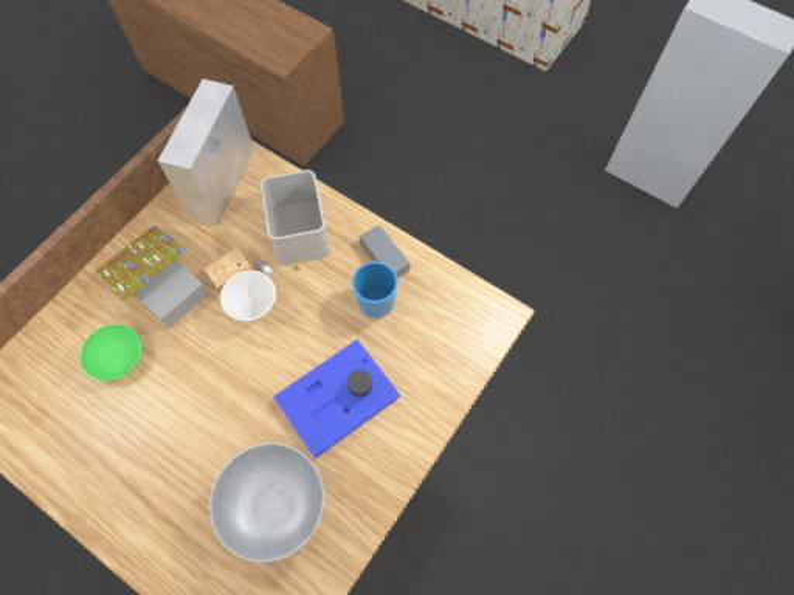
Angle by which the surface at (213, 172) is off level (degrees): 90 deg
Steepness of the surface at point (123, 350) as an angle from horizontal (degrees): 1 deg
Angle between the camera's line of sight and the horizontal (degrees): 66 deg
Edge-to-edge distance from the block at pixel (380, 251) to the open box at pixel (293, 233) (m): 0.059 m
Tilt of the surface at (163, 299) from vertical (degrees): 90 deg
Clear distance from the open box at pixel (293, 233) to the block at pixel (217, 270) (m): 0.050 m
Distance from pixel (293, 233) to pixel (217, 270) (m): 0.163 m
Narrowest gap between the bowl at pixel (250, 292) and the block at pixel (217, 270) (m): 0.018 m
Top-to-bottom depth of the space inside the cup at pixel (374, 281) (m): 0.080 m
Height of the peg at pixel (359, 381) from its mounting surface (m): 0.029 m
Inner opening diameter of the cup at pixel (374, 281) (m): 0.073 m
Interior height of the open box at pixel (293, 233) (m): 0.098 m
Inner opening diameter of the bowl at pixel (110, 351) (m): 0.102 m
